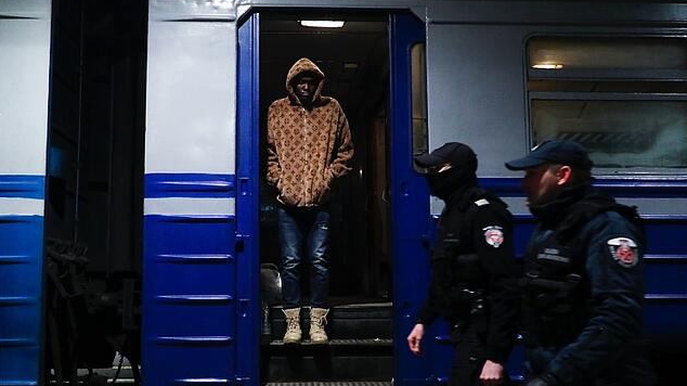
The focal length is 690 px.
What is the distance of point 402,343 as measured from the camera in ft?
12.7

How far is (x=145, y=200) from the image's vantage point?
12.5 feet

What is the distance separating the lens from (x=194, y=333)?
3779mm

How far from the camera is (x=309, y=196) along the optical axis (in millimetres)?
4419

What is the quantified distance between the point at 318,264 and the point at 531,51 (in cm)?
184

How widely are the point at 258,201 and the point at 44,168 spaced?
3.86 ft

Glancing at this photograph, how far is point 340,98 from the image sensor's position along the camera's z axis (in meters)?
7.54

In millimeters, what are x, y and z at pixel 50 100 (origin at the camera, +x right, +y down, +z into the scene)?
(-1649, -521, 3890)

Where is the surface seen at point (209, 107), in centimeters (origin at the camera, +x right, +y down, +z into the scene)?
(-75, -48, 389)

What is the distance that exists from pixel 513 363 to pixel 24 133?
3015mm

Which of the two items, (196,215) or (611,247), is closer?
(611,247)

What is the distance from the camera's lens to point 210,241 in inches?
151

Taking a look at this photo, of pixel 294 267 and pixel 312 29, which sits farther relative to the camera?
pixel 312 29

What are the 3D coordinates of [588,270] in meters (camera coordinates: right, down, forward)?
(0.75, 0.24, 2.09)

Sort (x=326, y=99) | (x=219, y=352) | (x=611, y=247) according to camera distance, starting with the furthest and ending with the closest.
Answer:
(x=326, y=99), (x=219, y=352), (x=611, y=247)

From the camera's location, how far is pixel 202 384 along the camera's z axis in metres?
3.76

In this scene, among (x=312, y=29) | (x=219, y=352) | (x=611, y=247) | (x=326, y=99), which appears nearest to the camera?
(x=611, y=247)

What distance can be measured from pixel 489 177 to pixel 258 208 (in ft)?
4.38

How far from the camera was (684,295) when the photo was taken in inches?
154

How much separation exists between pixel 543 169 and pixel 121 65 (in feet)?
13.6

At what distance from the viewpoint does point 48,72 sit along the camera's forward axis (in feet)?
12.7

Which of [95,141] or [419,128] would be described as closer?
[419,128]

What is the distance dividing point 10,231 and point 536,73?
3.10 m
